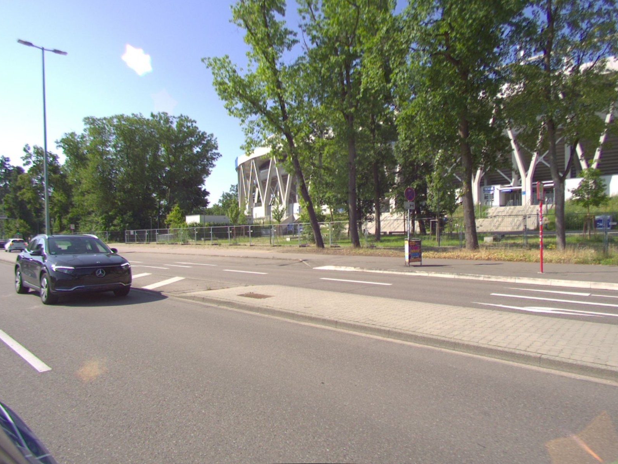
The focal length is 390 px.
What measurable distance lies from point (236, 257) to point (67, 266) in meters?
17.1

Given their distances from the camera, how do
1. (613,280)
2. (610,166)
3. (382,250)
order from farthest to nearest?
(610,166) > (382,250) > (613,280)

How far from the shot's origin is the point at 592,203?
2740 centimetres

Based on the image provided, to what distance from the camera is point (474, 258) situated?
18417 mm

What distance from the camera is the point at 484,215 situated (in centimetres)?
5762

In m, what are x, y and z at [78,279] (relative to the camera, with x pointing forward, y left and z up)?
(10.00, 5.88, -1.19)

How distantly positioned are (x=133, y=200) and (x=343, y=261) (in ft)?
196

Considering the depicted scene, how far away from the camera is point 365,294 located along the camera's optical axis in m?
10.2

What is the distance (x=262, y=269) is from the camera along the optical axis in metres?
18.9

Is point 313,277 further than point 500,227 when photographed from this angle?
No

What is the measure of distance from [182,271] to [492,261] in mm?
14364

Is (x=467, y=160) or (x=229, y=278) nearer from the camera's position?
(x=229, y=278)

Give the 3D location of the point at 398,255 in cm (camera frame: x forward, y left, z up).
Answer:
(2153, -502, -128)

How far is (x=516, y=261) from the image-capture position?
670 inches

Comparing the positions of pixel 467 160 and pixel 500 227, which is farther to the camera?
pixel 500 227

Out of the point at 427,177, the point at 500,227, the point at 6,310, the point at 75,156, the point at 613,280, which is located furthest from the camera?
the point at 75,156

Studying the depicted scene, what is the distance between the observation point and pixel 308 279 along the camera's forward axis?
14.0m

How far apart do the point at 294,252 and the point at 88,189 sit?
58872 millimetres

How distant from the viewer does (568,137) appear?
59.2 feet

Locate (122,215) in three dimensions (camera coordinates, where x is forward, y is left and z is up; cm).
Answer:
(7048, 3369, 291)

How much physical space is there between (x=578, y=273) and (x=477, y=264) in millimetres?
4181

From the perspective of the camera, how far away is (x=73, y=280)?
9936 millimetres

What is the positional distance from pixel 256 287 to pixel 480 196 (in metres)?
62.0
